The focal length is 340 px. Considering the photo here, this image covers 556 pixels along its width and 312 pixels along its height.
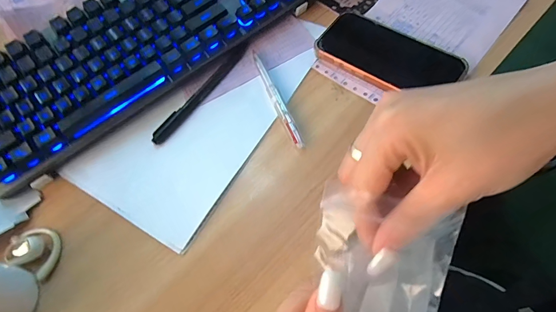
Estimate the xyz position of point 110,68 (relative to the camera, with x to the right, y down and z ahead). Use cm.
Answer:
(-16.8, -8.8, 33.7)

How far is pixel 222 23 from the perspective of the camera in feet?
1.20

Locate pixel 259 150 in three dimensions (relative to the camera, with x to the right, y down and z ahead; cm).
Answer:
(-1.8, -0.5, 33.3)

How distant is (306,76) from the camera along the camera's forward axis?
370mm

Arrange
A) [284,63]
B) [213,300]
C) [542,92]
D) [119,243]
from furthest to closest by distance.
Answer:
[284,63], [119,243], [213,300], [542,92]

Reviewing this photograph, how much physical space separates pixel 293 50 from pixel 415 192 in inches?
10.62

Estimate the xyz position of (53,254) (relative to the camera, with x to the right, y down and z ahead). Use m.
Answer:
(-0.199, 0.088, 0.298)

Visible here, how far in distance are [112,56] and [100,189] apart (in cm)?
13.0

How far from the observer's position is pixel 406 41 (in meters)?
0.37

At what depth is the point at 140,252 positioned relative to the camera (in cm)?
29.0

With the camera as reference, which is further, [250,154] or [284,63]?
[284,63]

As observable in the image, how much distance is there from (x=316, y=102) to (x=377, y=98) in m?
0.06

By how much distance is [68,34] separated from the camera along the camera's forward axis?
34.2 cm

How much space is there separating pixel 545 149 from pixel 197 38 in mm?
320

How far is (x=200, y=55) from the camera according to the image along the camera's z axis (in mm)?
365

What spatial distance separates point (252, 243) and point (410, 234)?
0.523ft

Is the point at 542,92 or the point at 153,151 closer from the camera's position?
the point at 542,92

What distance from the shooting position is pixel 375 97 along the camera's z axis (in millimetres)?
345

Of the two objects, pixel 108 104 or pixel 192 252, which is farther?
pixel 108 104

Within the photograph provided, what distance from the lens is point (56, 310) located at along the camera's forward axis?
279 millimetres

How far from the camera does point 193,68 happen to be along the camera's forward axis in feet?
1.20

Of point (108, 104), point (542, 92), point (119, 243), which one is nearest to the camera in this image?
point (542, 92)

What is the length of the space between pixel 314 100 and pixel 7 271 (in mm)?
309
